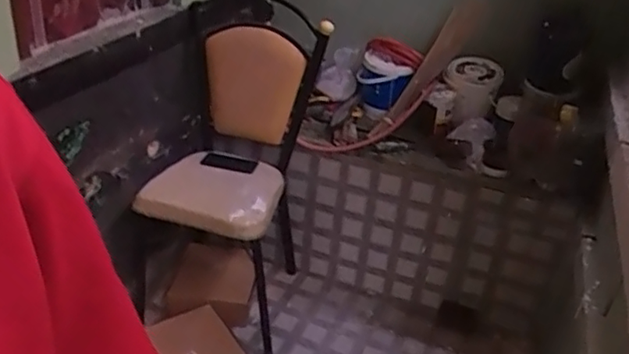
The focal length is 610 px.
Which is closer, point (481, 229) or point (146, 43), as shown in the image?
point (146, 43)

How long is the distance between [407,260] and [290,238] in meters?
0.41

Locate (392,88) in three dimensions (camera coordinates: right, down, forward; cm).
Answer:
(24.9, -28.4, 195.6)

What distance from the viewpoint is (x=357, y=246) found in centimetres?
208.5

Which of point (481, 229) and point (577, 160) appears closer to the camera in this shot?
point (577, 160)

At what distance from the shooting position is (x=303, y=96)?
1.80m

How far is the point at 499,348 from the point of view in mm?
1994

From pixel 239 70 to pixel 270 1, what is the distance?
9.22 inches

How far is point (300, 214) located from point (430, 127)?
0.53 metres

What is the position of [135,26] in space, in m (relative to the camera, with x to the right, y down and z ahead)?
(-0.443, -0.374, 1.511)

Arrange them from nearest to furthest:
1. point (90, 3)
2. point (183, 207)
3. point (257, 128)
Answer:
point (90, 3) < point (183, 207) < point (257, 128)

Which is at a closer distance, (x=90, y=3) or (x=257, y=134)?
(x=90, y=3)

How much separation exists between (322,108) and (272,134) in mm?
278

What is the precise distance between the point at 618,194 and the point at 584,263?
0.39 m

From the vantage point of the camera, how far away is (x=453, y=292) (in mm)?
2033

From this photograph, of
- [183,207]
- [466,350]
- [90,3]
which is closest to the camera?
[90,3]

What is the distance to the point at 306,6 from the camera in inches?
76.93

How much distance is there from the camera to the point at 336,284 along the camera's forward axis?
2.16 m

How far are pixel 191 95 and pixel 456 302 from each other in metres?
1.10

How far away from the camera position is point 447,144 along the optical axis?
1895 mm

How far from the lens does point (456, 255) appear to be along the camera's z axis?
1.97 m

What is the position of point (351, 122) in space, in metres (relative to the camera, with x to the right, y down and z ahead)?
(0.119, -0.176, 1.959)

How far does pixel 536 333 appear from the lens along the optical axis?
190.9 centimetres
